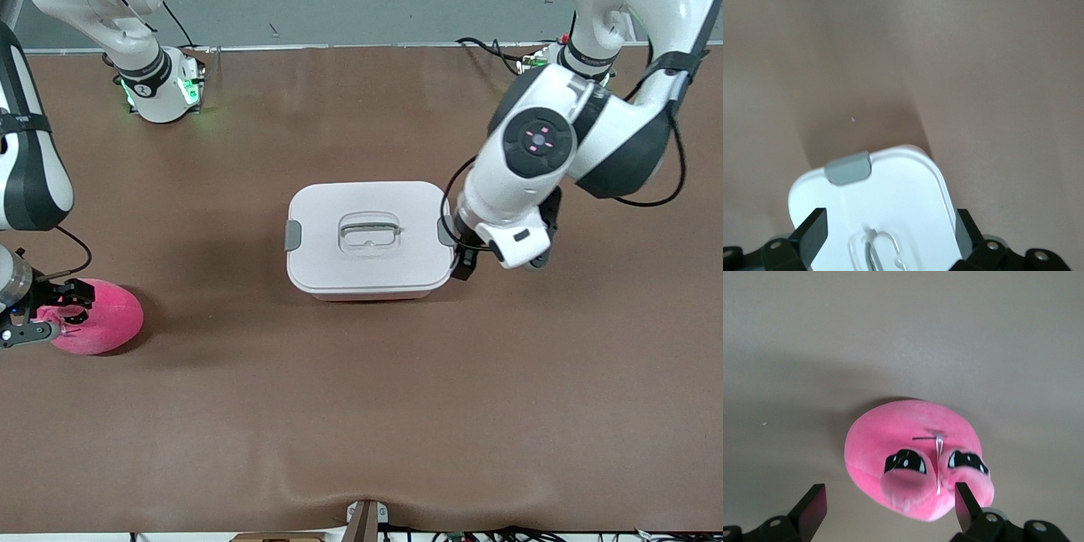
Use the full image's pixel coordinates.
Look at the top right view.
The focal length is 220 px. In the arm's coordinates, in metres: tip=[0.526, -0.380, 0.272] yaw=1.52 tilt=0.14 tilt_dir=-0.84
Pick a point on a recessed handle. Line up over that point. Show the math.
Recessed handle: at (881, 248)
Spot straight below the gripper: (906, 168)
Error right in the picture: about -0.040 m
Error up in the picture: about -0.126 m
Picture right, in the arm's axes = (cos(yaw), sin(yaw)) = (cos(1.52), sin(1.52)) = (0.051, 0.999)
Picture up, in the arm's axes = (-sin(yaw), cos(yaw)) = (-0.999, 0.051)
Move = error right * picture right + error up * picture up = -0.040 * (0.051, 0.999) + (-0.126) * (-0.999, 0.051) = (0.124, -0.046) m
Target = tip + move = (0.526, -0.380) + (0.124, -0.046) = (0.650, -0.426) m
Distance to move = sqrt(0.124^2 + (-0.046)^2) = 0.132 m
Lined up already (within 0.02 m)? 0.132 >= 0.02, so no
